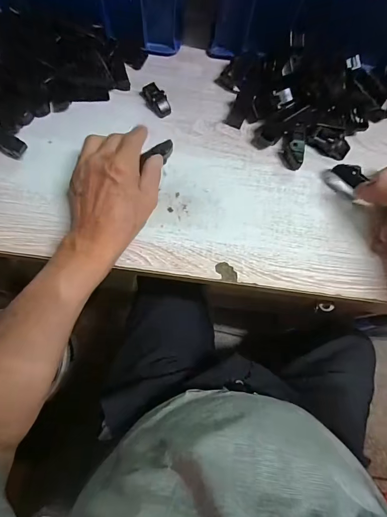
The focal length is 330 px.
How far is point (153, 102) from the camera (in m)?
0.412
